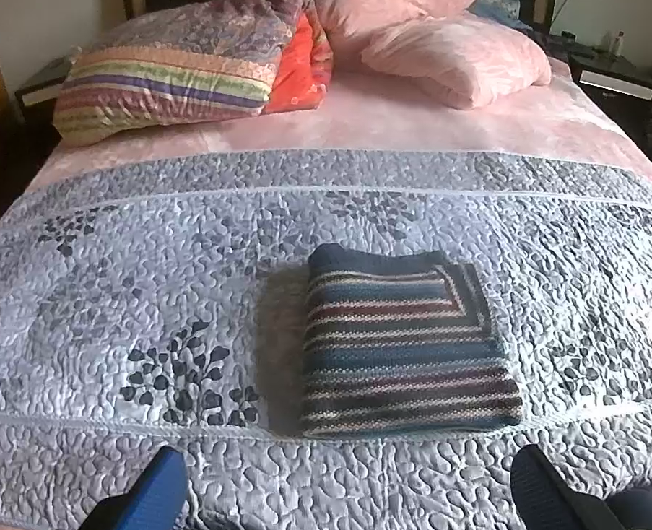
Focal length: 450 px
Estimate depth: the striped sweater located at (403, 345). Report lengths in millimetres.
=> 555 mm
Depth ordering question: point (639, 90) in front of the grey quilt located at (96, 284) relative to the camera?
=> no
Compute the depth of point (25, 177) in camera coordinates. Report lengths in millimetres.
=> 1907 mm
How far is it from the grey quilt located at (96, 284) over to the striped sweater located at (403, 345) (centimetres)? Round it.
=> 51 cm
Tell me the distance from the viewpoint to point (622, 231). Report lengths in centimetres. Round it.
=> 75 cm
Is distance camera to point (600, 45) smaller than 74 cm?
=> no
